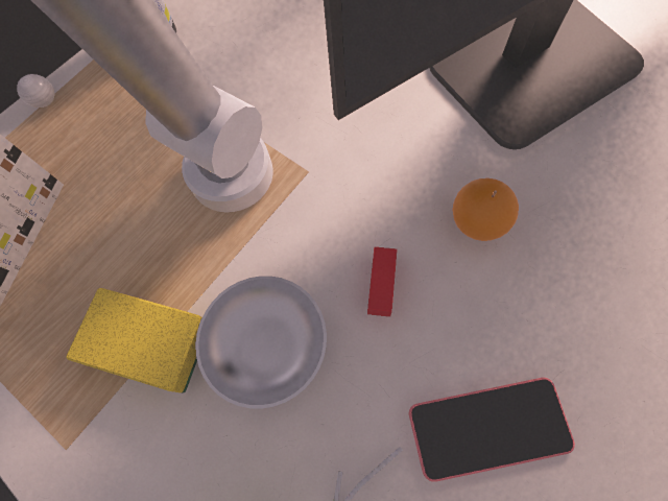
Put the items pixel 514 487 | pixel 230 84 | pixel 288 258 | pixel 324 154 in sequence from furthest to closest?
1. pixel 230 84
2. pixel 324 154
3. pixel 288 258
4. pixel 514 487

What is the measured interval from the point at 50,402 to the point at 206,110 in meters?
0.33

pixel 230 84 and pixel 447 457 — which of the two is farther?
pixel 230 84

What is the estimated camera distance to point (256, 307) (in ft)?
1.56

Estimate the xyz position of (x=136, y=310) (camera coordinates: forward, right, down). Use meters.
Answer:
(0.453, -0.196, 0.059)

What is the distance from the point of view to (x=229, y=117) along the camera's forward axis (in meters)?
0.41

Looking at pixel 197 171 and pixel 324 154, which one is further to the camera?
pixel 324 154

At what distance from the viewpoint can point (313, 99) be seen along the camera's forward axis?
1.880 feet

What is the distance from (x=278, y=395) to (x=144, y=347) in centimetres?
13.7

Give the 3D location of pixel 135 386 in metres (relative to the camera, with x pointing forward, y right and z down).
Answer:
(0.462, -0.201, 0.138)

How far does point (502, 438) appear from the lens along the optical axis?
419mm

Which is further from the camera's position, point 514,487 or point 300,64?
point 300,64

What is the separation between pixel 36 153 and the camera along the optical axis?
22.33 inches

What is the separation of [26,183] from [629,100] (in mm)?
697

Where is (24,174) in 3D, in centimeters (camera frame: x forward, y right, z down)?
(49.1, -33.2, -8.1)

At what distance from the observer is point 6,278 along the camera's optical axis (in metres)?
0.50

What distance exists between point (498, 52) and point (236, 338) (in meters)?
0.47

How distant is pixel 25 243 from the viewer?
513 mm

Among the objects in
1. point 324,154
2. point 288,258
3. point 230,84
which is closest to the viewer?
point 288,258

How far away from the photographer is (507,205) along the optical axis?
0.45 metres

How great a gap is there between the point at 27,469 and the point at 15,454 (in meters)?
0.02

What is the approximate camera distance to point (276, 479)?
42.5 centimetres

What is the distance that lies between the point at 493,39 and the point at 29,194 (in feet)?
1.90
